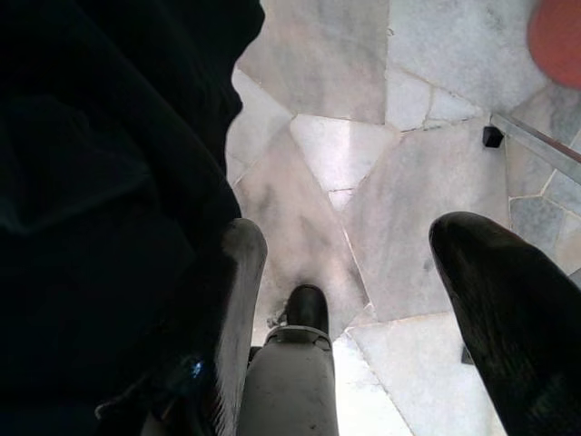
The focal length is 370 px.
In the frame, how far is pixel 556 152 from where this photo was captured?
421mm

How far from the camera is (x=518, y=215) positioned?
627mm

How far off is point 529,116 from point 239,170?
51.4 centimetres

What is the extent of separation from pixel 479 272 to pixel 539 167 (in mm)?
680

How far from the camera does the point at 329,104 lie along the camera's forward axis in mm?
649

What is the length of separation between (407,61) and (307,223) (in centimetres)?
33.4

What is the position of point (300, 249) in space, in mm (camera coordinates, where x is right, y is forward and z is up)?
(18, 647, -66)

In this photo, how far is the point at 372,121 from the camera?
644 mm

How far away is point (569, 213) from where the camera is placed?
623 mm

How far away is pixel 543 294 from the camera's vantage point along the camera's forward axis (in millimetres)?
61

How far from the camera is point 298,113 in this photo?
0.653 m

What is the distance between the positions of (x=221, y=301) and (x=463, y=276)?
5.4 centimetres

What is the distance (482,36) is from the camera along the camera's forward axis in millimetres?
633

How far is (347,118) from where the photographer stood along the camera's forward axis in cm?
64.7

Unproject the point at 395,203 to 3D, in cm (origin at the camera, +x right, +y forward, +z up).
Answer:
(18.2, 63.8, 1.6)

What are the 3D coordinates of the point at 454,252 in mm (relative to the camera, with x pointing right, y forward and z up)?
(39, 87, -10)

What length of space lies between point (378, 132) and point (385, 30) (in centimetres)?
18.0

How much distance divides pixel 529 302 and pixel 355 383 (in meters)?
0.646
